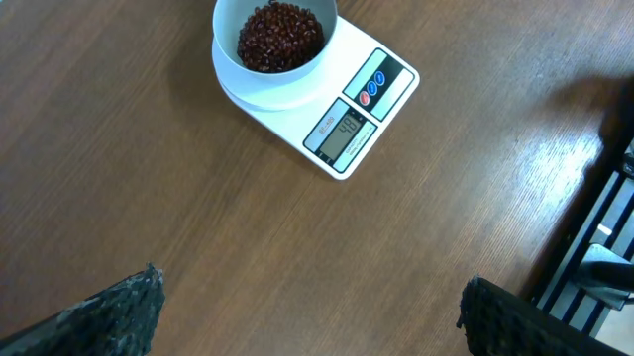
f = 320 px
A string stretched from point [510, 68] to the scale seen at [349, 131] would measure 21 centimetres.
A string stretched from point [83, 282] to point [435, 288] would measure 39 centimetres.
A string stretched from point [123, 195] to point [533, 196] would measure 47 centimetres.
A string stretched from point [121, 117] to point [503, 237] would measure 47 centimetres.
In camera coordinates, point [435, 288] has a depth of 34 centimetres.
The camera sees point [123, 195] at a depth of 38 centimetres.
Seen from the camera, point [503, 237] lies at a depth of 34 centimetres.
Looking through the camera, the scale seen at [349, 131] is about 35 centimetres away.
